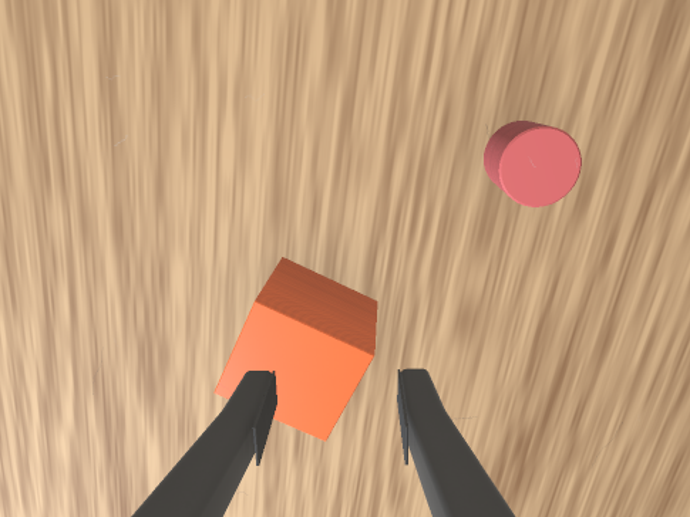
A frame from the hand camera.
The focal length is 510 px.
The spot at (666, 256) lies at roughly 192mm from the camera.
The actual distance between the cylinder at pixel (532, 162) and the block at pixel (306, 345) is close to 93mm.
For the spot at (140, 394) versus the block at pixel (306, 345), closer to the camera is the block at pixel (306, 345).
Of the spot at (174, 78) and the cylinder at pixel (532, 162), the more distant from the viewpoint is the spot at (174, 78).
